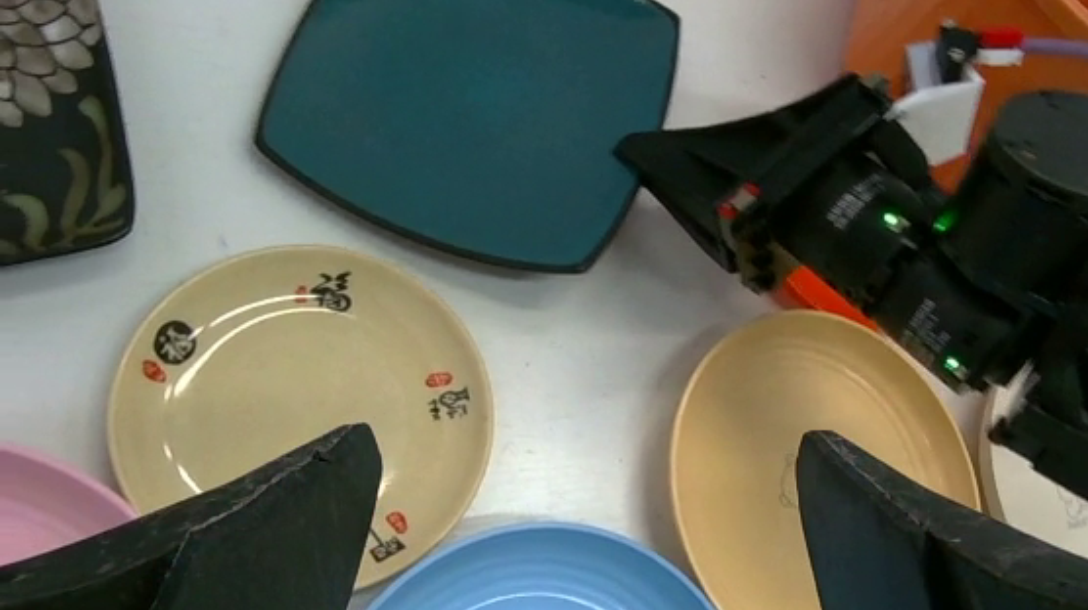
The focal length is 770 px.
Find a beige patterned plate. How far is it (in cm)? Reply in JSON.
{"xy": [280, 347], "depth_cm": 33.4}
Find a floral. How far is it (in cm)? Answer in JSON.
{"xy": [49, 14], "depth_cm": 32.3}
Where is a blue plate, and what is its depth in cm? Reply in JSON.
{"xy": [462, 79], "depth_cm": 40.6}
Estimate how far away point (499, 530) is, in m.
0.325
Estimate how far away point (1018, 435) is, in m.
0.300
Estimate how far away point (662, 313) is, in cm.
42.3
